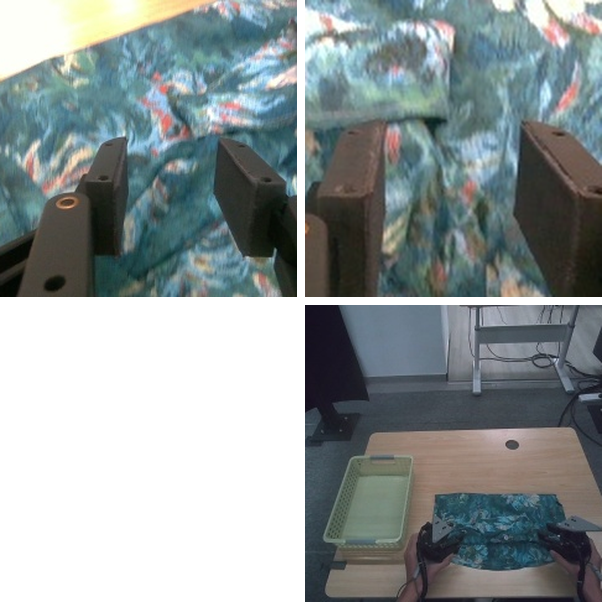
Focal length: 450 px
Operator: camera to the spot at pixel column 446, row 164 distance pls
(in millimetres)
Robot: about 154 mm
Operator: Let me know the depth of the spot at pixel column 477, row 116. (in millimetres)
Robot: about 165 mm
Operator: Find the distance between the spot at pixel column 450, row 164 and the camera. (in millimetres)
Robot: about 155 mm
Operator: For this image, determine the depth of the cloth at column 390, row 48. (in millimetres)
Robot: about 170 mm
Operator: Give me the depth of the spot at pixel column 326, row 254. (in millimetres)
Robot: about 64 mm
